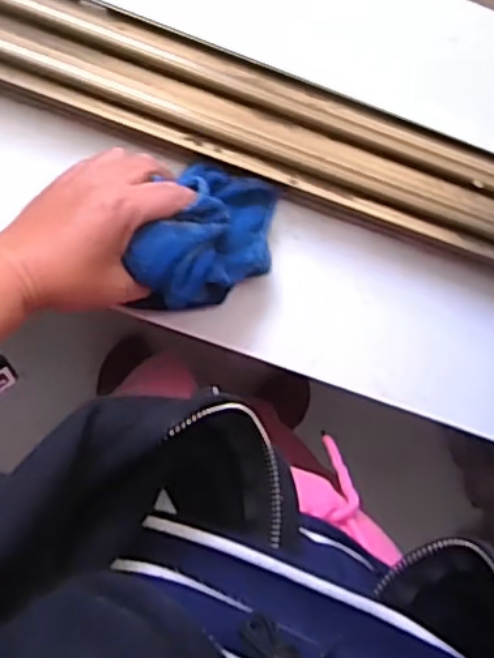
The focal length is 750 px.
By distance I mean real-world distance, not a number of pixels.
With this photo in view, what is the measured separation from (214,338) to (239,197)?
11.1 centimetres

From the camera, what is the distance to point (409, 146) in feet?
1.94

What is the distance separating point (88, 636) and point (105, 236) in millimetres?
318

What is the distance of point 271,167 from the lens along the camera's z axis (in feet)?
1.86

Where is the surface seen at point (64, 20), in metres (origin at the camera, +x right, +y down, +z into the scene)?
(-0.142, -0.241, 0.569)

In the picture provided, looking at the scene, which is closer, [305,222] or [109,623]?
[109,623]

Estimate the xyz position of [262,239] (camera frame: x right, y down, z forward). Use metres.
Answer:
(0.012, -0.068, 0.559)

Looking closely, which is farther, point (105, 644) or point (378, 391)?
point (378, 391)

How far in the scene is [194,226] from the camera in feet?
1.65

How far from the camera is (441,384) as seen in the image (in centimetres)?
62.2

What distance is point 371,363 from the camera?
61.7 cm

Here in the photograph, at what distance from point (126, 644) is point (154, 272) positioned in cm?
32.8

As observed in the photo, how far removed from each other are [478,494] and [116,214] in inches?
44.06

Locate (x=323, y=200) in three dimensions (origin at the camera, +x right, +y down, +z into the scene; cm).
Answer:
(6.1, -10.3, 58.6)

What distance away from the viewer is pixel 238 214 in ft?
1.82

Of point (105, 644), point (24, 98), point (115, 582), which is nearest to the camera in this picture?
point (105, 644)

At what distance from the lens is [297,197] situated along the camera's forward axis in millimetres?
578

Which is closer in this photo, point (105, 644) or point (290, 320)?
point (105, 644)

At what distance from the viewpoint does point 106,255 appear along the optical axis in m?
0.48

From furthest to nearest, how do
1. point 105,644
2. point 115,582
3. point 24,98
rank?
1. point 24,98
2. point 115,582
3. point 105,644

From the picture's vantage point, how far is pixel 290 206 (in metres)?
0.58

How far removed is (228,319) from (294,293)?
2.30 inches

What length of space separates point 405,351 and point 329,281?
0.292ft
